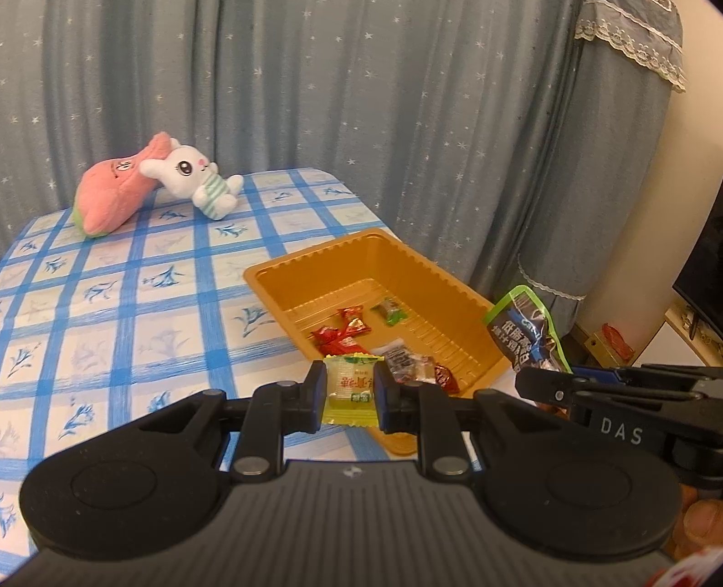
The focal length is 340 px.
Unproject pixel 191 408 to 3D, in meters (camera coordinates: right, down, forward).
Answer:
(-0.048, 0.033, 0.083)

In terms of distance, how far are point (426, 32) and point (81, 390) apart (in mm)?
1132

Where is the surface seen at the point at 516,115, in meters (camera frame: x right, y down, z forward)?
(0.535, -0.603, 0.963)

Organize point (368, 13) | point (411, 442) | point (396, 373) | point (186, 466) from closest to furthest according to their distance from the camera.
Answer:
point (186, 466)
point (411, 442)
point (396, 373)
point (368, 13)

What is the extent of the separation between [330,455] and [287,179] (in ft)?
2.142

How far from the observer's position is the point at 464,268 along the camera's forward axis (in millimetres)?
1351

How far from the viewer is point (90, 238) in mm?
496

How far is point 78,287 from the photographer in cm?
39.3

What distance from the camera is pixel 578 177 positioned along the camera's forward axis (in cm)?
95.9

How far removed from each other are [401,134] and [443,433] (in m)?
1.034

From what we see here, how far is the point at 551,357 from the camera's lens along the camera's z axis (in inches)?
6.90

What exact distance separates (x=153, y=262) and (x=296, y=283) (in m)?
0.254

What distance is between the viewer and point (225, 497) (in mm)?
51

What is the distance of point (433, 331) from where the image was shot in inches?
16.94

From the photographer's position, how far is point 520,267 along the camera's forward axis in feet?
4.355

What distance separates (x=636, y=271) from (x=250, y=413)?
5.314ft

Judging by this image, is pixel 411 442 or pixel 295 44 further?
pixel 295 44

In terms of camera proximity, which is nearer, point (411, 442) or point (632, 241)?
point (411, 442)

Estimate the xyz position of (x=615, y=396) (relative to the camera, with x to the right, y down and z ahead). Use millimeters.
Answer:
(107, 44, 109)

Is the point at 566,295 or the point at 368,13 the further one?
the point at 566,295

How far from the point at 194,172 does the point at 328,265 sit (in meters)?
0.301

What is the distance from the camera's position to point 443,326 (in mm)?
423

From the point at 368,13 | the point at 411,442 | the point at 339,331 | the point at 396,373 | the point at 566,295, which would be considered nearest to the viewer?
the point at 411,442
